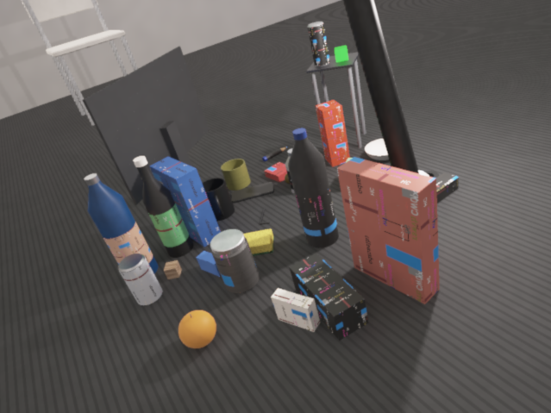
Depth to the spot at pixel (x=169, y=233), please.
The depth is 1121 mm.
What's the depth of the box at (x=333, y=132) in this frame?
1337 mm.
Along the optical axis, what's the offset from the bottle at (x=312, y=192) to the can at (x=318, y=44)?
by 358 mm
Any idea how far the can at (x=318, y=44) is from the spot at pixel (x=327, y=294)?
roughly 870 mm
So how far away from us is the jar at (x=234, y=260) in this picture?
Close to 921 mm.
